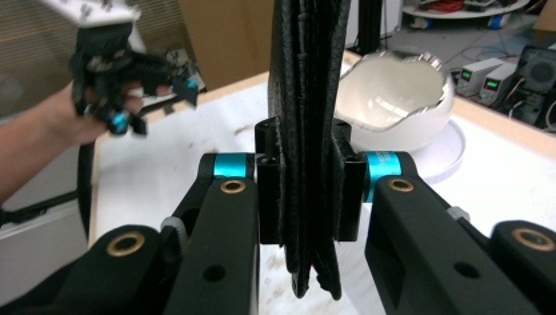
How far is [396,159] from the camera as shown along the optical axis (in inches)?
3.52

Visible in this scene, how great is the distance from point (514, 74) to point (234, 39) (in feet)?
4.962

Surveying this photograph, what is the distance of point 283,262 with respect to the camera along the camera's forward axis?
0.283m

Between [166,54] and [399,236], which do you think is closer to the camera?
[399,236]

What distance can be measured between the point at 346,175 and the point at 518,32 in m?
2.990

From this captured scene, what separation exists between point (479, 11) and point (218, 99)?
265.8 centimetres

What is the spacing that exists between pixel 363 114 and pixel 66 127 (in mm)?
374

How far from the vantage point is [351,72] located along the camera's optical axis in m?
0.381

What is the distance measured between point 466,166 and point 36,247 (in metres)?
1.454

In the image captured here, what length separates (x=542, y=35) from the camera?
2.016 meters

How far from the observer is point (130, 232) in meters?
0.061

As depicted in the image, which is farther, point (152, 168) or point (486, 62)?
point (486, 62)

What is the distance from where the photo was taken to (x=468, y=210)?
0.976 ft

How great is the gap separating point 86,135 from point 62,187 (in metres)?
1.327

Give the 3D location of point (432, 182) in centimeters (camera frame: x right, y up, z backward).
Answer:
(17.5, -2.8, -32.7)

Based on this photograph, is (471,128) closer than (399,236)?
No

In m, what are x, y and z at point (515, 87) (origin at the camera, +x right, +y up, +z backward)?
(1.070, 0.316, -1.299)

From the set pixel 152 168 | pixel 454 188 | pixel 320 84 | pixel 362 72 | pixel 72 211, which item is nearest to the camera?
pixel 320 84

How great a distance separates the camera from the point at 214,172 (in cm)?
9.1

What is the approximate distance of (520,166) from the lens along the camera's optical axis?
1.088ft

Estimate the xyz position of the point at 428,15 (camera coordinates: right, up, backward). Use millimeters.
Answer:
(1270, 1198, -2427)

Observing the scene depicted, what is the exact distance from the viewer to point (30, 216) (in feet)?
4.143

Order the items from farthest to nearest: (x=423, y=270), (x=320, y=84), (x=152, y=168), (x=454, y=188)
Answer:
(x=152, y=168)
(x=454, y=188)
(x=320, y=84)
(x=423, y=270)
